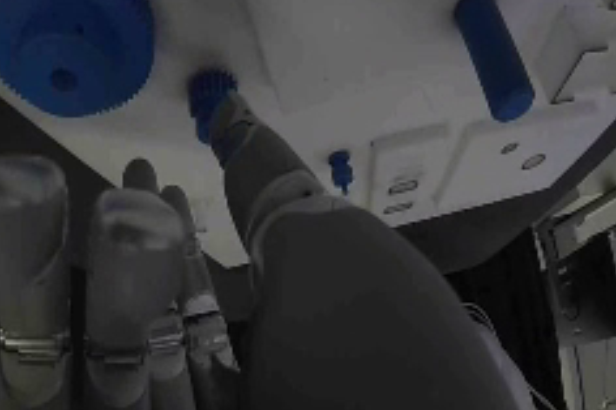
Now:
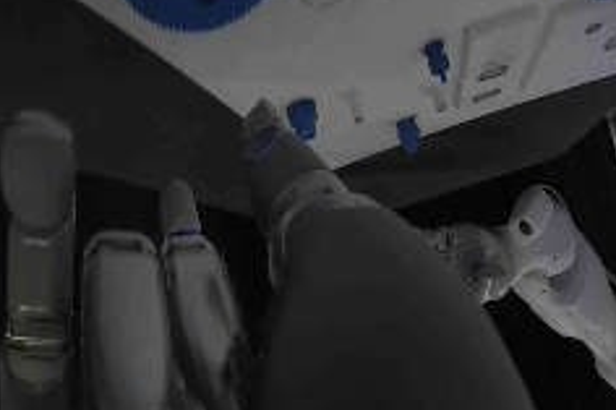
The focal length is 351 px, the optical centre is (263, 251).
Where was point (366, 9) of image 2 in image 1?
[258, 112]
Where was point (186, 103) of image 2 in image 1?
[75, 180]
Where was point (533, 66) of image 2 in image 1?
[447, 182]
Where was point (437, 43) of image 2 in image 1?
[341, 154]
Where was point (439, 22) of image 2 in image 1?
[343, 133]
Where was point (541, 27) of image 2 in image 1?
[454, 144]
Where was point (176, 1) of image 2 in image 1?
[37, 83]
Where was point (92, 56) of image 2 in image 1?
out of view
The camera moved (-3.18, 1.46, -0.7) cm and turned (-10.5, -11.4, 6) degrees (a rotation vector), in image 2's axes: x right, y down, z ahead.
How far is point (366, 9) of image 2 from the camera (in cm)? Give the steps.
Same point in image 1: (258, 112)
Lens distortion: too large to triangulate
Depth by eye ≈ 16.5 cm
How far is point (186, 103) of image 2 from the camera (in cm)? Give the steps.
Same point in image 1: (75, 180)
Lens distortion: too large to triangulate
Depth by eye ≈ 21.8 cm
